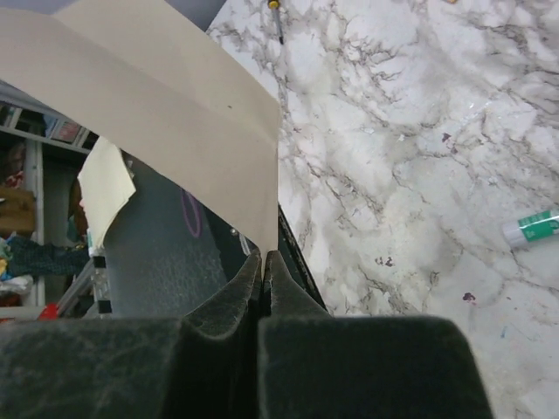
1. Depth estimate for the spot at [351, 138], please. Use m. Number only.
0.41
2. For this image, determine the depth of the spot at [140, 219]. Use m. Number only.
0.74
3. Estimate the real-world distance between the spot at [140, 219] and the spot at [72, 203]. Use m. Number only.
2.27
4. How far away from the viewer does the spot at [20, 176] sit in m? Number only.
2.43
